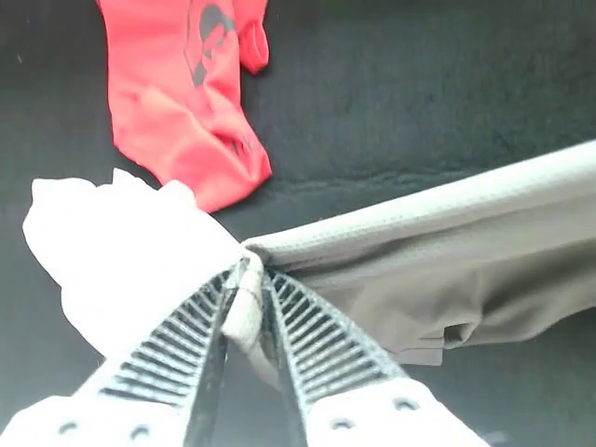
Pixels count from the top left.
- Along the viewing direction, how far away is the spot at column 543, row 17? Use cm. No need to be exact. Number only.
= 32
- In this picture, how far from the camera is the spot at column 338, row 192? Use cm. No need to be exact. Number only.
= 35
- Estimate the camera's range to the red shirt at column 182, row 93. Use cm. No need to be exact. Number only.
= 36
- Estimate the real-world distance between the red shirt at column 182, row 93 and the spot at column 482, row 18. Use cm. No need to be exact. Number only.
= 25
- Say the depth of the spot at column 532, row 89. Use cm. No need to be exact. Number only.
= 32
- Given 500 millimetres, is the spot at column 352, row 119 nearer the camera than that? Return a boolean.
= True
